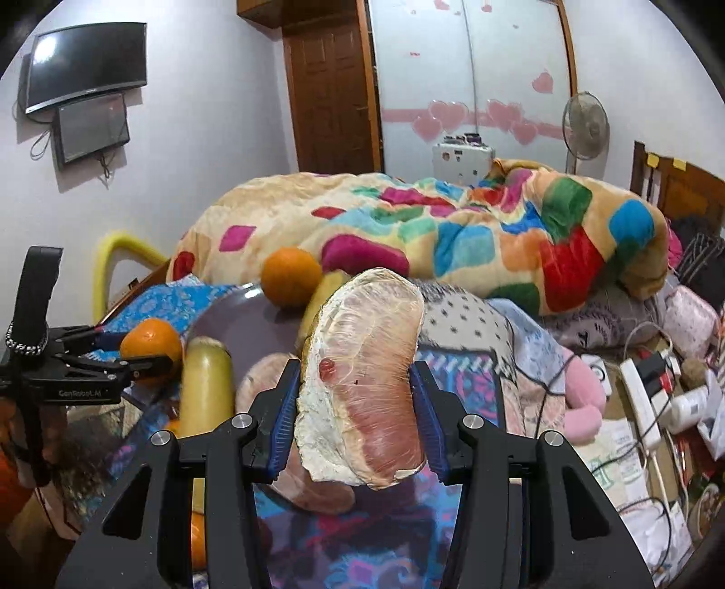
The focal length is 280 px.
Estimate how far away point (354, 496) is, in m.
0.131
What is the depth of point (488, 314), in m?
0.262
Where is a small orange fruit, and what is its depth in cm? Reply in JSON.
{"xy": [290, 272], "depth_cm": 26.8}
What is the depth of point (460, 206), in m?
0.844
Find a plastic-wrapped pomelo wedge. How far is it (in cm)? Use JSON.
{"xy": [356, 432], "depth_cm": 9.0}
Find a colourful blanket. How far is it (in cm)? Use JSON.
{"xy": [534, 238], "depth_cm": 45.0}
